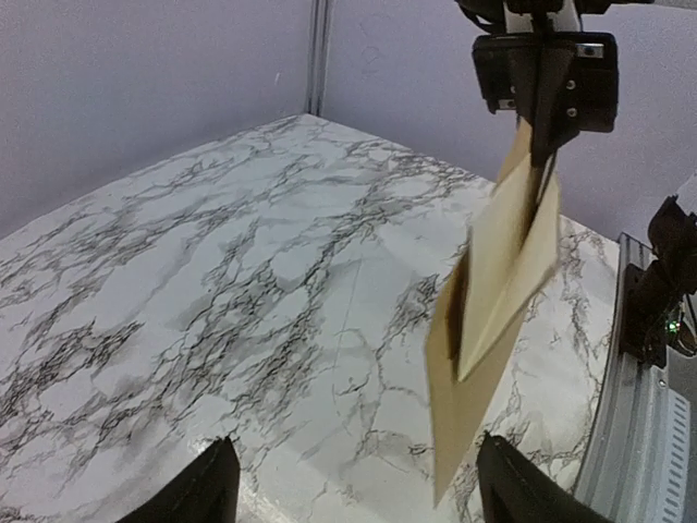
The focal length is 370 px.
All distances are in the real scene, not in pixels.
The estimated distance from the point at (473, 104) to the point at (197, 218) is 0.518 m.
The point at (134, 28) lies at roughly 0.422 m from the camera.
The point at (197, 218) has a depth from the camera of 0.436 m.
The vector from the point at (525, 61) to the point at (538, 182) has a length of 0.082 m.
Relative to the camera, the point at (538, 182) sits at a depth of 0.171 m.
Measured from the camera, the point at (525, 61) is 0.183 m away.
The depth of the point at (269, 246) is 0.407 m.
